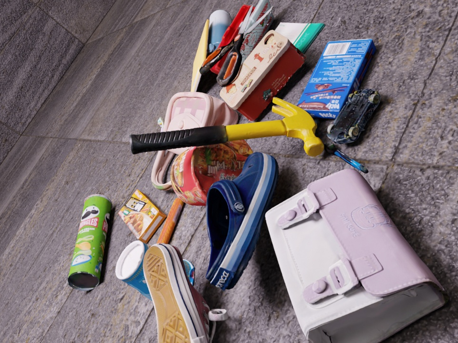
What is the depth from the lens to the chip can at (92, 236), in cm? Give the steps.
Edge pixels: (101, 194), (81, 290)
Physical span across the line of sight ≈ 23.4 cm
Apparent span = √((101 - 81)² + (290 - 194)²) = 98 px
Focal length ≈ 440 px
Depth = focal length × physical span / apparent span = 440 × 23.4 / 98 = 105.1 cm
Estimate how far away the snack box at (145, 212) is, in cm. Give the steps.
Edge pixels: (126, 202), (156, 230)
Physical span across the line of sight ≈ 9.2 cm
Apparent span = √((156 - 126)² + (230 - 202)²) = 41 px
Depth = focal length × physical span / apparent span = 440 × 9.2 / 41 = 98.7 cm
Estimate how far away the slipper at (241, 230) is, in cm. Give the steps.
Edge pixels: (259, 152), (215, 286)
Physical span across the line of sight ≈ 21.2 cm
Apparent span = √((259 - 215)² + (286 - 152)²) = 141 px
Depth = focal length × physical span / apparent span = 440 × 21.2 / 141 = 66.2 cm
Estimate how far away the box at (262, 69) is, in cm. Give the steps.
Edge pixels: (290, 41), (233, 109)
Physical span across the line of sight ≈ 17.8 cm
Apparent span = √((290 - 233)² + (109 - 41)²) = 89 px
Depth = focal length × physical span / apparent span = 440 × 17.8 / 89 = 88.0 cm
